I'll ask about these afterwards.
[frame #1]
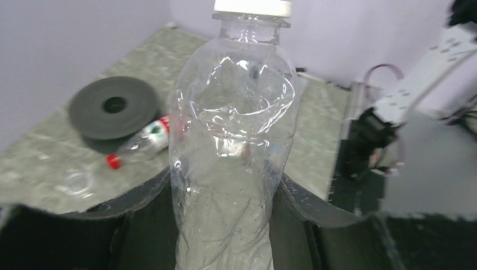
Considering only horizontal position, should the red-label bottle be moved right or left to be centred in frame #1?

Right

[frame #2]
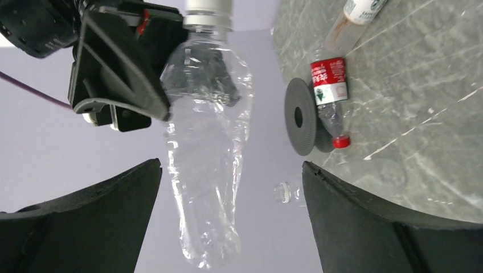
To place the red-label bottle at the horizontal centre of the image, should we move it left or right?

Left

